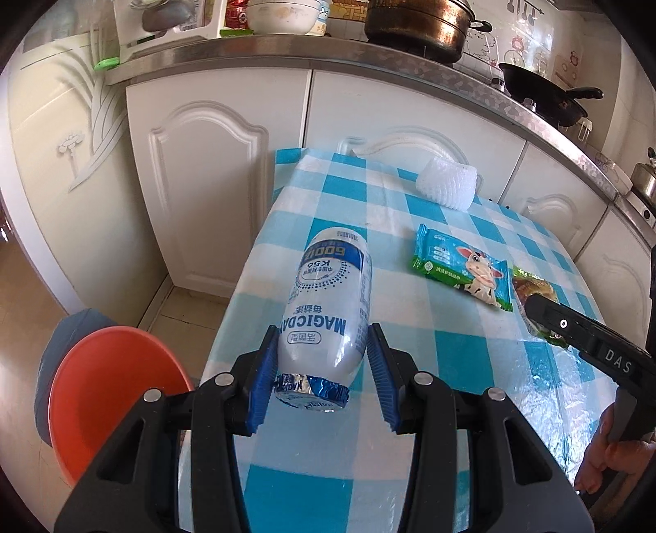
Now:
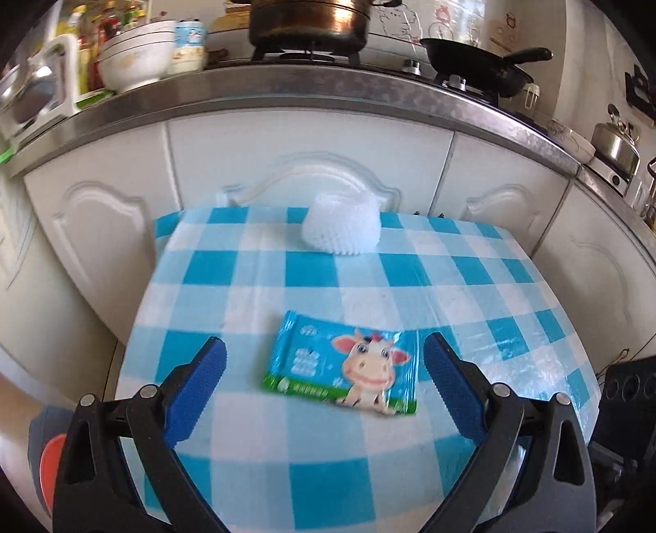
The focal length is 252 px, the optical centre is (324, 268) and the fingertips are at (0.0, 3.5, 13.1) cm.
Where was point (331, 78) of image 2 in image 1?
[453, 77]
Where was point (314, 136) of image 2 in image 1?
[429, 117]
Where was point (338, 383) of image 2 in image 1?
[466, 274]
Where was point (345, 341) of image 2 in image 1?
[464, 250]
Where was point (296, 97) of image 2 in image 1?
[422, 83]
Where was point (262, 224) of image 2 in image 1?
[381, 172]
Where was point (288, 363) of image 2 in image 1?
[429, 254]
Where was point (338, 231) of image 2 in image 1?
[449, 185]
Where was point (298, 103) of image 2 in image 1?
[421, 87]
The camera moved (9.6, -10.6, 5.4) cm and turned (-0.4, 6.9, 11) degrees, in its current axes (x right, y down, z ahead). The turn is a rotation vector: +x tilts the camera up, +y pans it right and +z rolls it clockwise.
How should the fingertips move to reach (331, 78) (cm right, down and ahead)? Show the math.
Match in image 1: (453, 77)
Lens distortion: too large to triangulate
Depth: about 22.2 cm
Right of the camera: about 0.8 cm
Down from the camera: about -21.1 cm
From the fingertips = (right, down, depth) - fingertips = (0.8, -21.1, 22.2) - (0.0, 3.5, 13.1) = (0.8, -24.6, 9.1) cm
Would closing now pinch that exact spot? no
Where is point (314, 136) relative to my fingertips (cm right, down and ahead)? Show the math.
Match in image 1: (429, 117)
Lens distortion: too large to triangulate
Depth: about 29.6 cm
Right of the camera: about -1.3 cm
Down from the camera: about -17.2 cm
From the fingertips = (right, down, depth) - fingertips = (-1.3, -17.2, 29.6) - (0.0, 3.5, 13.1) = (-1.3, -20.7, 16.5) cm
Would closing now pinch that exact spot? no
